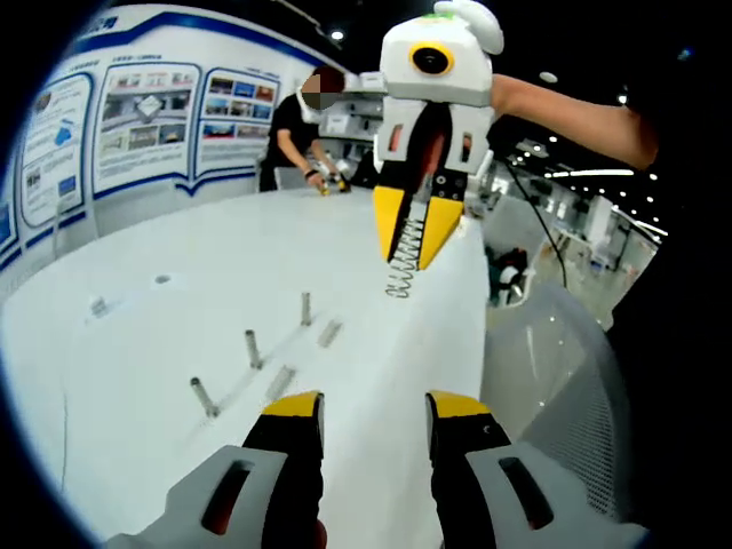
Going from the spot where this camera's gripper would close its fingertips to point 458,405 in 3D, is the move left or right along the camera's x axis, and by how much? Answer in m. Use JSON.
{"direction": "right", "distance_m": 0.033}

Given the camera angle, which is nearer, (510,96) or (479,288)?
(510,96)

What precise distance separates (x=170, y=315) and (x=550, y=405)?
0.564m

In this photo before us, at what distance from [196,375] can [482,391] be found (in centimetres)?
39.2

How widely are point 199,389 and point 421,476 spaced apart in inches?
8.94

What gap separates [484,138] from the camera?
0.130 metres

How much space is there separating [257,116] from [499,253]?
8.467 feet

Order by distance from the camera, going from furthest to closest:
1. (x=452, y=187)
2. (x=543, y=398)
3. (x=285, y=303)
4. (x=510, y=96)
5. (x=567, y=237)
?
(x=567, y=237), (x=285, y=303), (x=543, y=398), (x=510, y=96), (x=452, y=187)

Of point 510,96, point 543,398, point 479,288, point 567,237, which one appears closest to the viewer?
point 510,96

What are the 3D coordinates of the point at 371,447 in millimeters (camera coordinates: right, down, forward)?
(1, 169, 203)

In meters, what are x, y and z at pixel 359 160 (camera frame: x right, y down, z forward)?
(-0.117, -1.275, 2.375)

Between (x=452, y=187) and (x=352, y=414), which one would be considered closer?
(x=452, y=187)

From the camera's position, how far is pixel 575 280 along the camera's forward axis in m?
3.316

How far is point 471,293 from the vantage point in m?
0.543

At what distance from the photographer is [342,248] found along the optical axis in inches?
25.49

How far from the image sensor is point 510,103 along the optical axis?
169 millimetres

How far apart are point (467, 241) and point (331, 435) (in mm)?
932

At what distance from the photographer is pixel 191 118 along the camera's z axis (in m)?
1.296

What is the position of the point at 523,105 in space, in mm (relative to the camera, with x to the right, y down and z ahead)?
(166, -190, 173)

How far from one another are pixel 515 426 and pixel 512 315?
0.205 metres

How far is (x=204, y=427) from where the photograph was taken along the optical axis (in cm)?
17.3

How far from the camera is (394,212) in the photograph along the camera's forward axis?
149 mm

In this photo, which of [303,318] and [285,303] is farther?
[285,303]

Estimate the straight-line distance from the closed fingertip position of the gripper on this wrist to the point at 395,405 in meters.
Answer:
0.166

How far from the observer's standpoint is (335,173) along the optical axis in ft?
4.705

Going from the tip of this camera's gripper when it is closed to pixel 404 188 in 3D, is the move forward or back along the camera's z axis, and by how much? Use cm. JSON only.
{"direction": "forward", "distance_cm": 3.2}

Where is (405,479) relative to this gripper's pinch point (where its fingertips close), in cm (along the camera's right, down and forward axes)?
(3.0, 13.3, 5.7)
